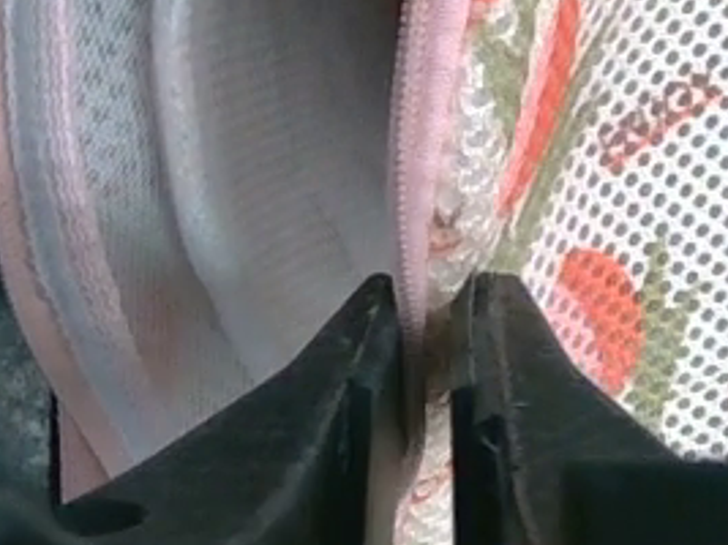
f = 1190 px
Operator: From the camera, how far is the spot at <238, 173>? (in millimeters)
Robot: I'd estimate 153mm.
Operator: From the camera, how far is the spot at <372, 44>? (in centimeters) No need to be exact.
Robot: 16cm, roughly.
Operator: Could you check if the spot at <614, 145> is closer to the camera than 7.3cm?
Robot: Nope
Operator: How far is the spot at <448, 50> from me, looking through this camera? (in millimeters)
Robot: Maybe 122mm.
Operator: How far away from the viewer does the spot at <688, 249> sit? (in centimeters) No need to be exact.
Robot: Roughly 17cm from the viewpoint.
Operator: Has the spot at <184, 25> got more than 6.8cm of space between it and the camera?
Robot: Yep
